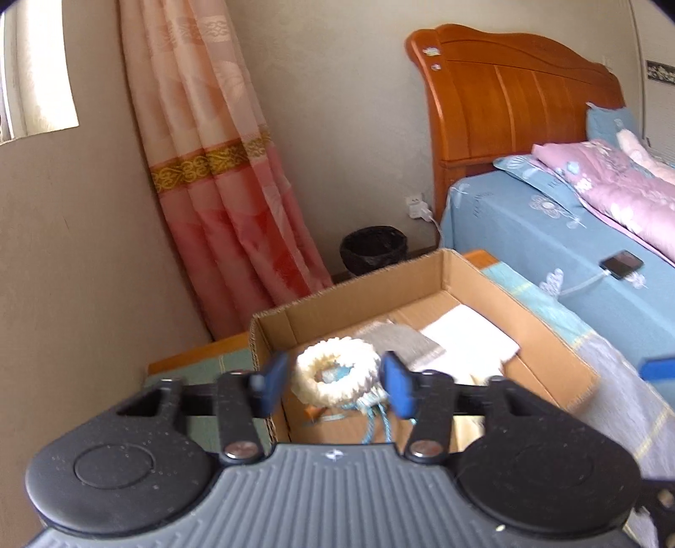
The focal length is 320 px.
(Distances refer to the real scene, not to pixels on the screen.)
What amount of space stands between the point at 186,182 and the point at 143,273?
0.827ft

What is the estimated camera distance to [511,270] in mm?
427

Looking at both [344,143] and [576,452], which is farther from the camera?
[344,143]

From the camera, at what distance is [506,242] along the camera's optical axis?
2.789 feet

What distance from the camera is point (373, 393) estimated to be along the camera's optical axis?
0.26 metres

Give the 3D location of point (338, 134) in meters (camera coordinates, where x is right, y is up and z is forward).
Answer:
(0.019, 0.546, 1.063)

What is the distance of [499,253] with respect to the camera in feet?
2.93

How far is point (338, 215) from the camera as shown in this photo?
3.990 ft

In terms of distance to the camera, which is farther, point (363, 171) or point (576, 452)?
point (363, 171)

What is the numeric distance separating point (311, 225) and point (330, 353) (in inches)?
42.38

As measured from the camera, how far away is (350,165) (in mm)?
1133

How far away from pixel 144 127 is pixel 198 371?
552 mm

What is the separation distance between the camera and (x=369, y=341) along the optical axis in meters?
0.33

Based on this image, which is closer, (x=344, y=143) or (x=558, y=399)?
(x=558, y=399)

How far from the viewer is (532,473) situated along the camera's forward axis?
0.04 meters

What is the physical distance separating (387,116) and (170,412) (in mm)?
1234

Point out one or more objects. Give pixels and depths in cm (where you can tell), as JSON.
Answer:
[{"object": "open cardboard box", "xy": [549, 350], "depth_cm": 23.3}, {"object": "fluffy cream scrunchie", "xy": [338, 375]}]

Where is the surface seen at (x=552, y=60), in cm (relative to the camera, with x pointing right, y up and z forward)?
(108.2, 110.7, 96.5)
